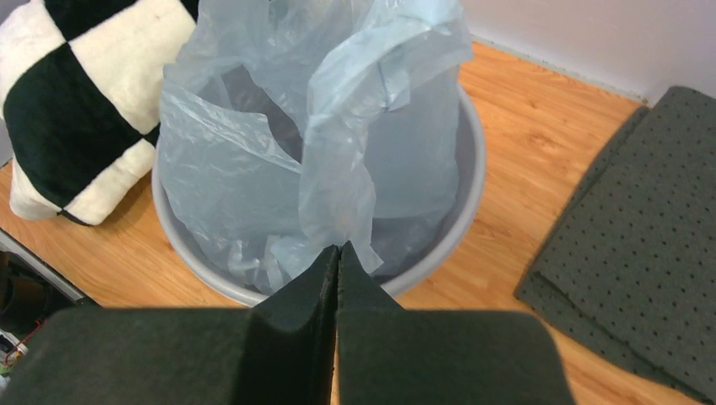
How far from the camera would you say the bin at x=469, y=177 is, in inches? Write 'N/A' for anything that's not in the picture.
10.1
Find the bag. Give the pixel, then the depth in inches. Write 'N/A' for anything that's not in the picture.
x=338, y=169, 5.4 inches
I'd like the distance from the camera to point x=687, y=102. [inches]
20.4
